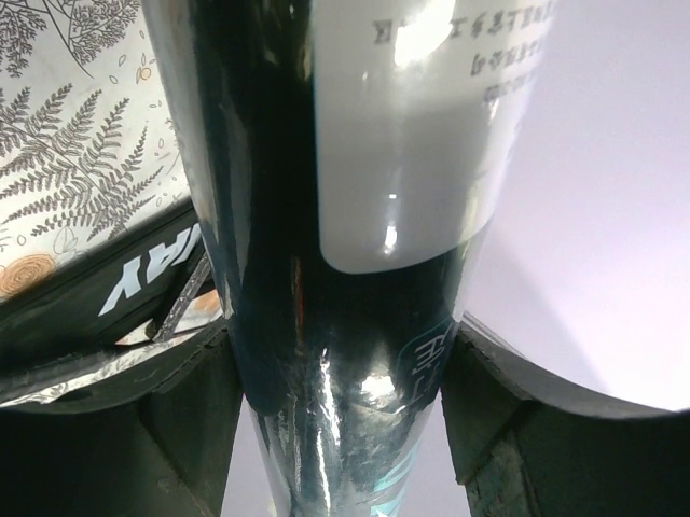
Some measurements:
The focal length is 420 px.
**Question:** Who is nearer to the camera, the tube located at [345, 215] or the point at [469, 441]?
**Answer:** the tube located at [345, 215]

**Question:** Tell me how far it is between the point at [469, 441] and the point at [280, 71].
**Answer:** approx. 3.7 inches

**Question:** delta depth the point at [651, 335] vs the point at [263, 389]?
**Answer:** approx. 24.9 inches

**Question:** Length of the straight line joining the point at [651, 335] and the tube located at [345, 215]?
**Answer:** approx. 34.3 inches

